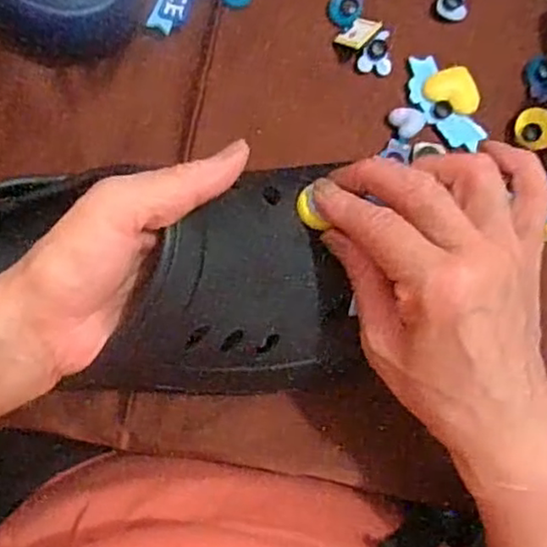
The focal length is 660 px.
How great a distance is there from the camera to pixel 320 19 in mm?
423

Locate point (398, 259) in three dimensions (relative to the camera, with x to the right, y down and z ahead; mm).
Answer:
(49, -4, 278)

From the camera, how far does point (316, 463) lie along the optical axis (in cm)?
36.1

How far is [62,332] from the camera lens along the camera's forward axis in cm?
26.5

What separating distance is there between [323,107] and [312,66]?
0.03 metres

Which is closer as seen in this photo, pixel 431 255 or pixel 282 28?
pixel 431 255

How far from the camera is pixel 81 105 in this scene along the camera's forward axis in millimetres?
390

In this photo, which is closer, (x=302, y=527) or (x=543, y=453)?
(x=543, y=453)

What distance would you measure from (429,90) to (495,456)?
22.8 centimetres

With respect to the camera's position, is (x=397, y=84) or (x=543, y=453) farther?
(x=397, y=84)

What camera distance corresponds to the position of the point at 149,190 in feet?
0.85

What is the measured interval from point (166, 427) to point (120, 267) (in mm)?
127

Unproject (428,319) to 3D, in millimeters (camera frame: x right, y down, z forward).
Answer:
(59, 19, 269)

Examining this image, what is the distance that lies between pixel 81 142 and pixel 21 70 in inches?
2.06

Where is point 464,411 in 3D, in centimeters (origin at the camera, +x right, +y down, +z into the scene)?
(7.7, 5.7, 27.6)

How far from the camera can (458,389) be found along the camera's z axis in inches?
10.78

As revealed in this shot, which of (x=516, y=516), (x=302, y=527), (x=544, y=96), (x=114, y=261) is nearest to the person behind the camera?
(x=114, y=261)

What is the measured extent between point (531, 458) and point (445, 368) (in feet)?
0.18

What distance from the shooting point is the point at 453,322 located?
266 mm

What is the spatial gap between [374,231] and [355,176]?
0.03m

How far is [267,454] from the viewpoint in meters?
0.36

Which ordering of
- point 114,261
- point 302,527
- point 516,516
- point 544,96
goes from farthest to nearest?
point 544,96 → point 302,527 → point 516,516 → point 114,261

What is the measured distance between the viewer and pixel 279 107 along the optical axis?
0.41m
